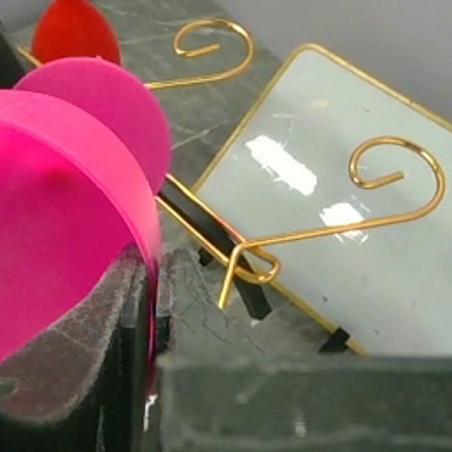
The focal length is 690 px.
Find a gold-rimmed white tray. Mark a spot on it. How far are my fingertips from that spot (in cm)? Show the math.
Where the fingertips would meet: pixel (172, 255), depth ≈ 14.9 cm
Gold-rimmed white tray: pixel (431, 286), depth ≈ 58.9 cm
Forward = object depth − fingertip depth = 58.9 − 14.9 = 44.0 cm
Right of the fingertips ≈ 21.3 cm
Down from the fingertips ≈ 7.7 cm
Total distance = √(forward² + right² + down²) = √(44.0² + 21.3² + 7.7²) = 49.5 cm
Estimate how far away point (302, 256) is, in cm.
63.5
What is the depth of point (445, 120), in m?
0.61
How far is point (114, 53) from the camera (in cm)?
59.5
